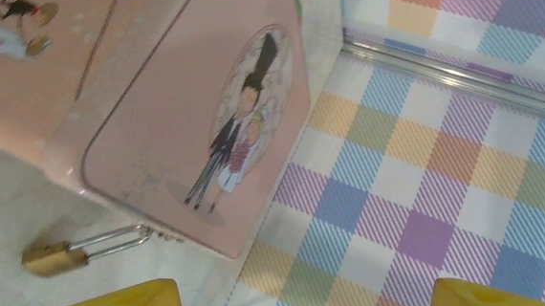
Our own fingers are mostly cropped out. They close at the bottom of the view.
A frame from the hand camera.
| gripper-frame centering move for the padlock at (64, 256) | 15 centimetres to the left, 8 centimetres down |
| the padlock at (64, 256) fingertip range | 20 centimetres |
